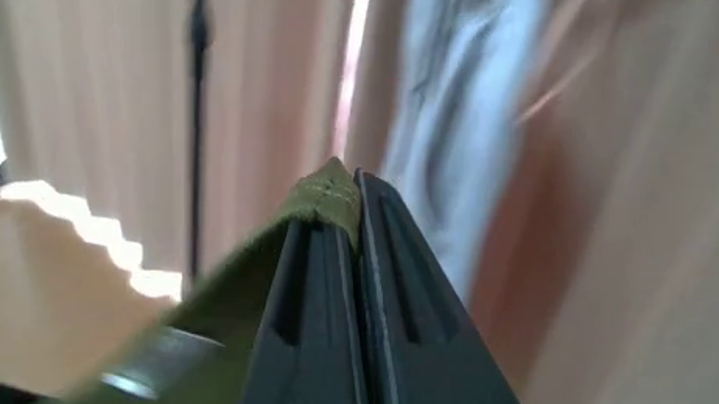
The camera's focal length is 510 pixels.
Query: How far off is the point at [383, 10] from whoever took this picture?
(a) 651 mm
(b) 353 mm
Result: a
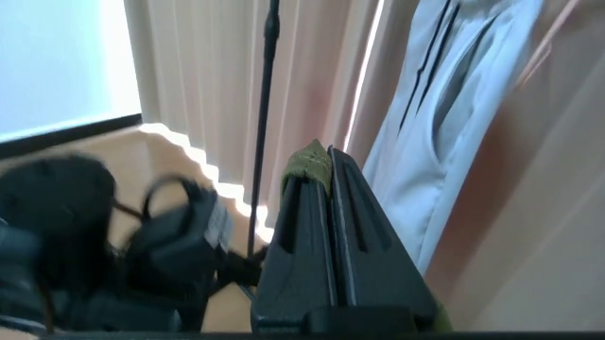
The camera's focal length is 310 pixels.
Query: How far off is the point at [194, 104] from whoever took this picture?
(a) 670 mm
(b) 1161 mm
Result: b
